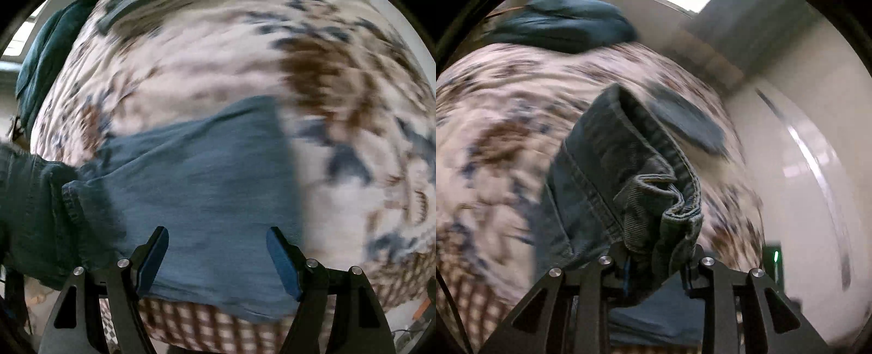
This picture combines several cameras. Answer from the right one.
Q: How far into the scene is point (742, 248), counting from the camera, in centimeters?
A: Depth: 40.3 centimeters.
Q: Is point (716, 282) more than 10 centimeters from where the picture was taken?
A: no
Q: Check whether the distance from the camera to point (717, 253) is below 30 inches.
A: yes
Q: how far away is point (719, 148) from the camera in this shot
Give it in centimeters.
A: Depth: 47.4 centimeters.
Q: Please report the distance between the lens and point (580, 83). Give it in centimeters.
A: It's roughly 40.7 centimeters from the lens.
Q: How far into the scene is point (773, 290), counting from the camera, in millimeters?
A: I'd say 47 millimeters.
